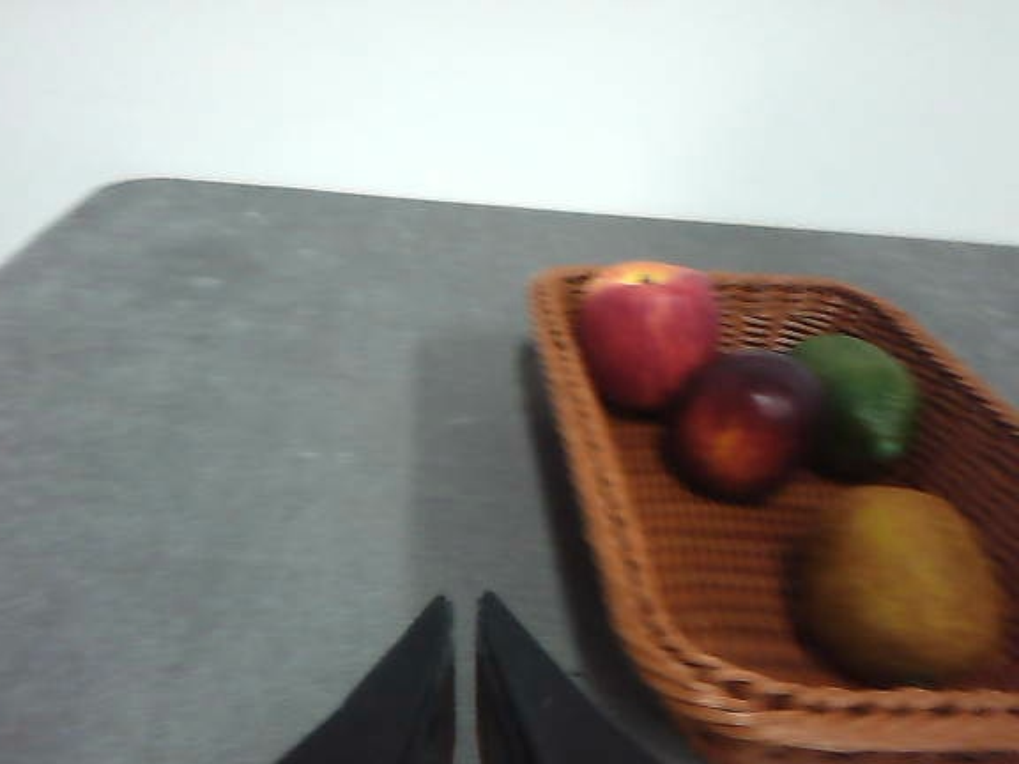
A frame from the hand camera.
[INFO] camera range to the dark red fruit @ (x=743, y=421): 33.0 cm.
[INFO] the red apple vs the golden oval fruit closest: The golden oval fruit.
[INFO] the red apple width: 6.5 cm.
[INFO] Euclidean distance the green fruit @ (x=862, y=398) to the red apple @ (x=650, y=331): 9.5 cm.
